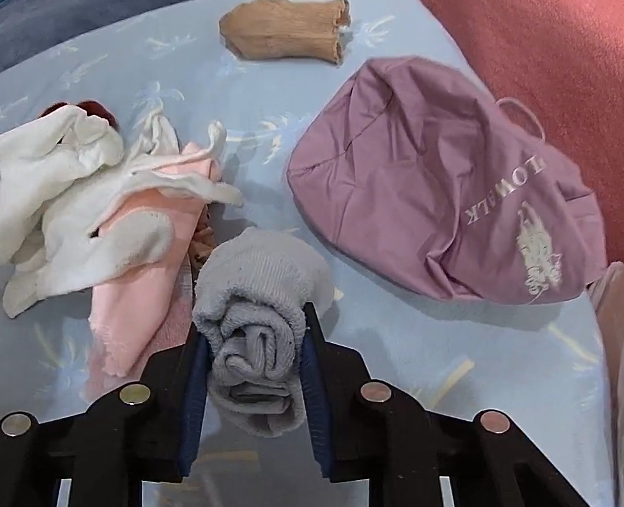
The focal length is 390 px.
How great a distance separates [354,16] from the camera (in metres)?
0.28

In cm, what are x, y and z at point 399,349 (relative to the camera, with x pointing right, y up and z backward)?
(3.6, -3.9, -15.5)

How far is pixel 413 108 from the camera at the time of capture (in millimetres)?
157

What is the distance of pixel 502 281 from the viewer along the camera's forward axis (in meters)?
0.13

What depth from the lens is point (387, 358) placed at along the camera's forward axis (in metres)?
0.15

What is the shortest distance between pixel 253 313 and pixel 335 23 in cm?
20.9

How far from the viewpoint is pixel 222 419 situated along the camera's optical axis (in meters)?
0.15

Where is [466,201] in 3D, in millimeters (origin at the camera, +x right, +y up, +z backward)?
(61, 19, -147)

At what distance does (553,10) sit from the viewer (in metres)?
0.24

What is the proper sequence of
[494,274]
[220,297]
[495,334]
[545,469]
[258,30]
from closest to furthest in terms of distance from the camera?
[545,469], [220,297], [494,274], [495,334], [258,30]

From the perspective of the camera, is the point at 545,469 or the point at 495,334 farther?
the point at 495,334

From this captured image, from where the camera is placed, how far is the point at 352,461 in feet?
0.23

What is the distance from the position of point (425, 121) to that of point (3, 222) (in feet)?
0.65

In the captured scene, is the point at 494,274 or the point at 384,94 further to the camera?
the point at 384,94

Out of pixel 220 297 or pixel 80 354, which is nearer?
pixel 220 297

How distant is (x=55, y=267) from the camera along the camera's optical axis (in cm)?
15.1

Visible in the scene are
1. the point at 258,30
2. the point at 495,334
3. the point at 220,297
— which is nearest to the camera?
the point at 220,297

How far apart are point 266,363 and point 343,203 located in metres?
0.09

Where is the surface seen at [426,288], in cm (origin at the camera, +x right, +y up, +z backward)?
(4.5, -1.4, -14.9)

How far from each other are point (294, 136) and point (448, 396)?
0.510 ft

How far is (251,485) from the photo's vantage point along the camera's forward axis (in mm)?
133

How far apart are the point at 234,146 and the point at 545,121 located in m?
0.30

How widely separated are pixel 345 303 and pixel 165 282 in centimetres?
7.4
